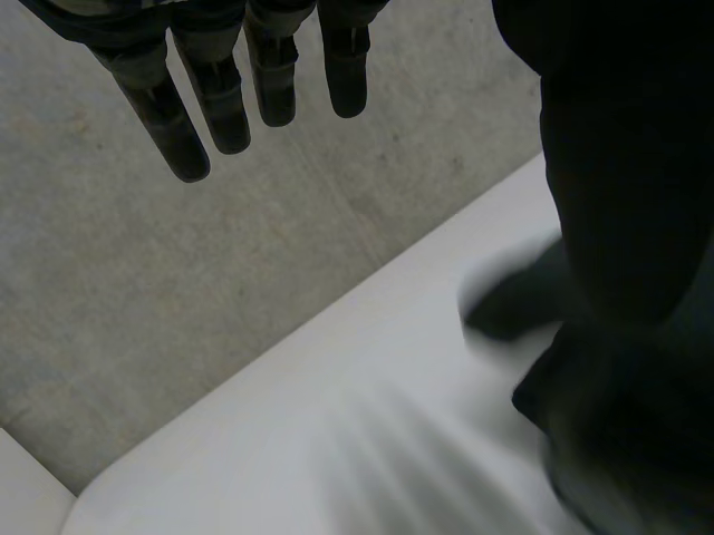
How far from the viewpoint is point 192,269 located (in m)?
0.644

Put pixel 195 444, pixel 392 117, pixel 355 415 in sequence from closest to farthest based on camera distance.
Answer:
pixel 355 415 < pixel 195 444 < pixel 392 117

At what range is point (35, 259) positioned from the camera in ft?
1.903

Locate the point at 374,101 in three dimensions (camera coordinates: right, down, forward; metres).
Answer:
(0.026, -0.271, 0.699)

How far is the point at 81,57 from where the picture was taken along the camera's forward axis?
567 millimetres

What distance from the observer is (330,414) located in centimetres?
43.1

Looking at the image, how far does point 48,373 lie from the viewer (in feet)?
1.975

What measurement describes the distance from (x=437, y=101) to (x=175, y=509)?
0.681 m

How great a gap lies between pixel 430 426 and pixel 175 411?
0.471 m

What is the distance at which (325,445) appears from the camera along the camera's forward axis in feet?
1.287

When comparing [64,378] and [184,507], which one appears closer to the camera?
[184,507]

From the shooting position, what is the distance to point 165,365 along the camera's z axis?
64.9cm

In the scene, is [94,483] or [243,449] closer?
[243,449]

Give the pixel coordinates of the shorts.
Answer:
[636,446]

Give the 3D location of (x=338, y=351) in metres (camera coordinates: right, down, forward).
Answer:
(-0.024, 0.100, 0.545)

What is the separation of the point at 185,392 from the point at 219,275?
186 mm

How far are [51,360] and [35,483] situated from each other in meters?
0.159

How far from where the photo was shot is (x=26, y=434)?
603mm
